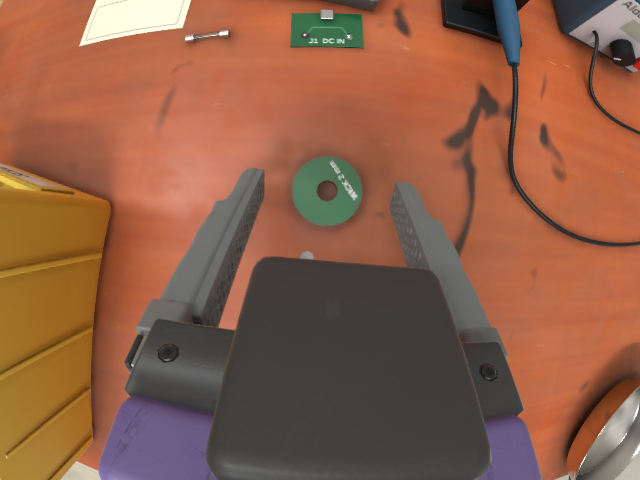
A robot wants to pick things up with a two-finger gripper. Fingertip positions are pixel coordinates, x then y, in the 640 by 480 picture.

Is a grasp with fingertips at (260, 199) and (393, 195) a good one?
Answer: Yes

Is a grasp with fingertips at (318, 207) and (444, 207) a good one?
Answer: No

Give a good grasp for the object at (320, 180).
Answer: [[280, 168], [373, 214]]

